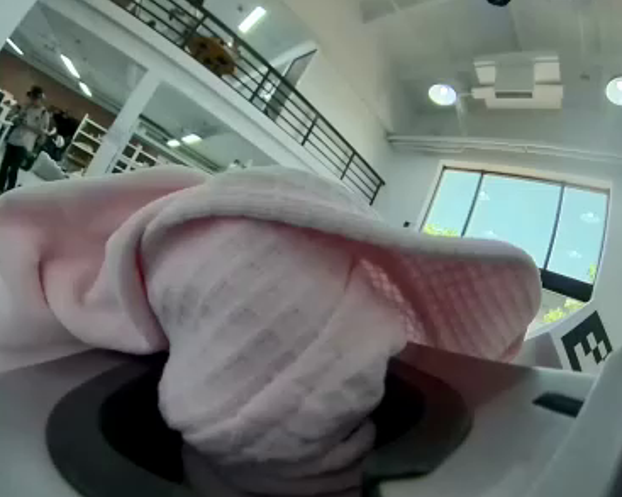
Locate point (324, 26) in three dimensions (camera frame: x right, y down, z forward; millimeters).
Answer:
(438, -4181, 3821)

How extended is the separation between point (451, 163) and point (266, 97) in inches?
169.63

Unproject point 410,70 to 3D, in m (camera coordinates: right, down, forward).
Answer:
(2.413, -3.852, 4.841)

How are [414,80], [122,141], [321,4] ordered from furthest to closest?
1. [414,80]
2. [321,4]
3. [122,141]

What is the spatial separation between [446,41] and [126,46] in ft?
17.98

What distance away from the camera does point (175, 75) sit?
259.3cm

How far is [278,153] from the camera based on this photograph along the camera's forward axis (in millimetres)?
4038

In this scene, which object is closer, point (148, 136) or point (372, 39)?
point (148, 136)

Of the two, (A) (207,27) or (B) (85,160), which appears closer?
(A) (207,27)

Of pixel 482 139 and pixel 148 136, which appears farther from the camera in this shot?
pixel 482 139

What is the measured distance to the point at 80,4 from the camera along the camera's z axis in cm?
143.2

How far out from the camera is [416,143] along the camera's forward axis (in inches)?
219.68

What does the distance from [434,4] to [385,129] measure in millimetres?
3053

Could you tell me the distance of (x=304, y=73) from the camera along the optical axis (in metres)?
4.19

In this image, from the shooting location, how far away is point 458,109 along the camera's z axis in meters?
4.46

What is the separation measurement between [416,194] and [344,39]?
3677 mm

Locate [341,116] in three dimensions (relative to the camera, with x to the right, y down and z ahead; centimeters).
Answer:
(72.7, -277.3, 501.4)

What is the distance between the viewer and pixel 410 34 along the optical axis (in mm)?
3986

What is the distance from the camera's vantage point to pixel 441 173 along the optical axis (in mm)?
5608

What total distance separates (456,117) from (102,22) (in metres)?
7.06

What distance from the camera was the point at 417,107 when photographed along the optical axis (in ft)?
19.22

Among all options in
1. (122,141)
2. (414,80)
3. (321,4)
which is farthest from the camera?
(414,80)

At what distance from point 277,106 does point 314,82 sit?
1045 mm
